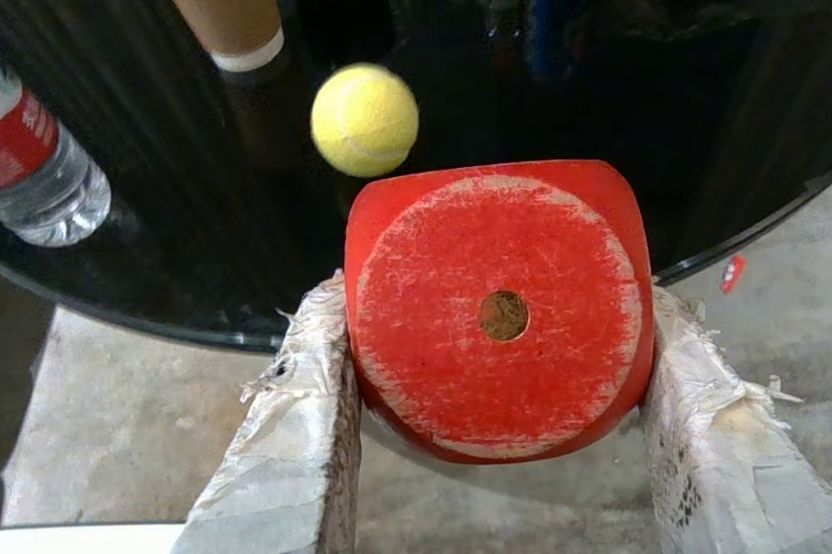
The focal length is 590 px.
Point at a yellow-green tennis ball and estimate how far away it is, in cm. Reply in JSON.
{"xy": [365, 104], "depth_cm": 34.3}
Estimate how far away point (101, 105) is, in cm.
45.4
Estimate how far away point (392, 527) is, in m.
0.708
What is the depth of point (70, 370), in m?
0.851
